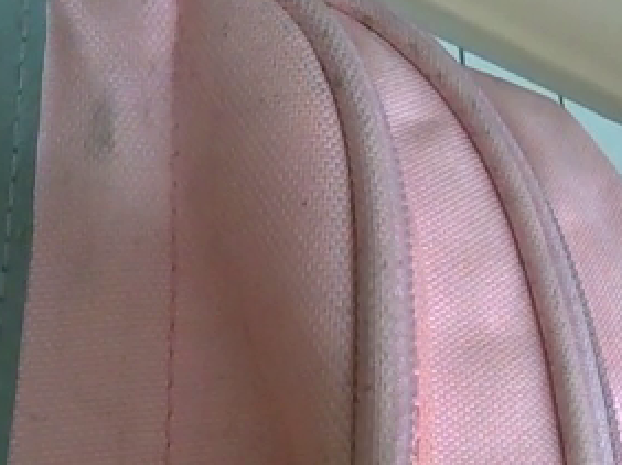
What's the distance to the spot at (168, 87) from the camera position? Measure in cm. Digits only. 13.6
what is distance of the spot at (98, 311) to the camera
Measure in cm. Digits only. 13.0
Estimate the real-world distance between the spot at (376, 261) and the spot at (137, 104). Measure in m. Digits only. 0.050
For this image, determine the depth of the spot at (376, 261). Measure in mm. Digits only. 108
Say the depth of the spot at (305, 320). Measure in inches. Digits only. 4.3
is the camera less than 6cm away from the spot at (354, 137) No
